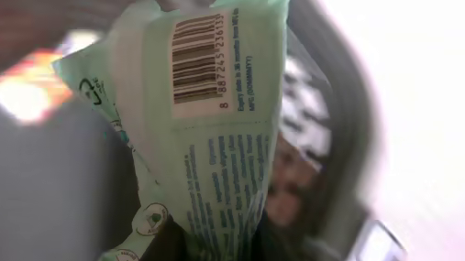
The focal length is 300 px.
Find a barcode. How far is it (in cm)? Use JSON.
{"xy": [200, 71], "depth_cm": 7.6}
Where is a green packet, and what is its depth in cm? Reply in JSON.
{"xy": [177, 78], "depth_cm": 7.7}
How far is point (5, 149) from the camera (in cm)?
30.2
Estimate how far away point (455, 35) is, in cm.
32.3
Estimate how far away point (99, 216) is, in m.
0.336
